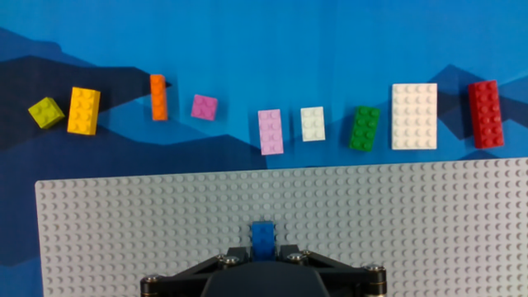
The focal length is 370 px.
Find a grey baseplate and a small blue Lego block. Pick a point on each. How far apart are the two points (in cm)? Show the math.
Grey baseplate: at (412, 223), depth ≈ 28.4 cm
Small blue Lego block: at (264, 238), depth ≈ 27.1 cm
Gap in the image plane ≈ 11.3 cm
Depth gap = 28.4 − 27.1 = 1.3 cm
Straight-line distance = √(gap in the image plane² + depth gap²) = √(11.3² + 1.3²) = 11.4 cm
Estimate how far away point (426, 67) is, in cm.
28.1
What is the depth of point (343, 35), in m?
0.279
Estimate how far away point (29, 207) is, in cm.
28.3
